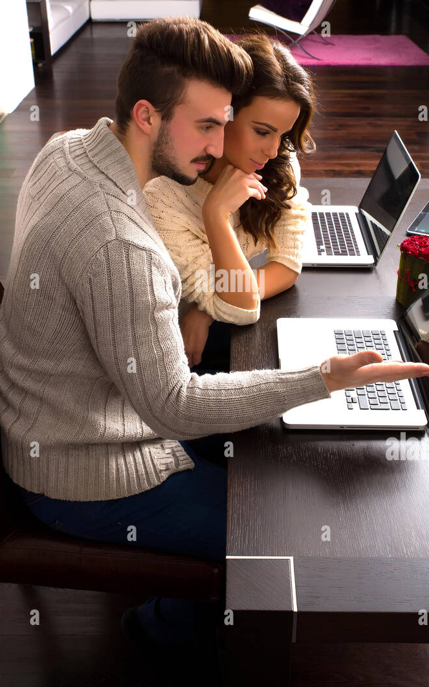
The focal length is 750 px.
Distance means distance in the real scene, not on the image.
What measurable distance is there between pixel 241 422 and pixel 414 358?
15.1 inches

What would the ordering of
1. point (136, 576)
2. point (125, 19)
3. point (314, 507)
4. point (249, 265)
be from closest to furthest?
point (314, 507)
point (136, 576)
point (249, 265)
point (125, 19)

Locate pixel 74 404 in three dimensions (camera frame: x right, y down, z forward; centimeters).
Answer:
(-24, 10, 127)

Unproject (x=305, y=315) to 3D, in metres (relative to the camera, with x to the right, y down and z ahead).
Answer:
(0.19, -0.06, 1.57)

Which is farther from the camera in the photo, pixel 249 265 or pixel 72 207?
pixel 249 265

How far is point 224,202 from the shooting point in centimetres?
154

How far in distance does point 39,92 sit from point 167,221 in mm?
4494

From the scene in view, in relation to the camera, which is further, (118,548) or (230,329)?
(230,329)

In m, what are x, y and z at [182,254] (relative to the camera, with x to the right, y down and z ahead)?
(-0.07, -0.19, 1.60)

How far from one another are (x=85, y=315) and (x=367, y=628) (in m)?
0.60

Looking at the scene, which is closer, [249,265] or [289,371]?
[289,371]

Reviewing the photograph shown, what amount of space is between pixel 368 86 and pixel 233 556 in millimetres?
5391

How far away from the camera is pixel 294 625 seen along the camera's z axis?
0.98 m

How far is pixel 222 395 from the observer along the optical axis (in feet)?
3.96

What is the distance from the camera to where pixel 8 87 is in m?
5.12

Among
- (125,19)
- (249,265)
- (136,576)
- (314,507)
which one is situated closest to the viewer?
(314,507)

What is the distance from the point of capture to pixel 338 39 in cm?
705

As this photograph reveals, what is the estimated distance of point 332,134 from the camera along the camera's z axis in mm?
4884

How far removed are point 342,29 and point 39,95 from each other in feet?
11.5

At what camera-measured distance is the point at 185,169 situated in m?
1.29

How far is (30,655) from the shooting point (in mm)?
1706

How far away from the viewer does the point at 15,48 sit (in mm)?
5227

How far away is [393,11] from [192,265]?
7894 millimetres
